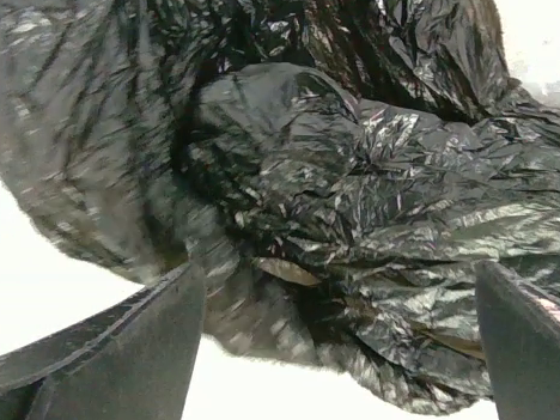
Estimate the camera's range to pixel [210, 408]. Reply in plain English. The depth is 0.255 meters.
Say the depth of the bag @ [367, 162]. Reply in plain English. Close to 0.210 meters.
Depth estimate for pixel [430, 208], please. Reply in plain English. It's roughly 0.207 meters from the lens.
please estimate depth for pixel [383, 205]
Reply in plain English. It's 0.208 meters away.
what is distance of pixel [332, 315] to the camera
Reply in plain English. That's 0.235 meters.
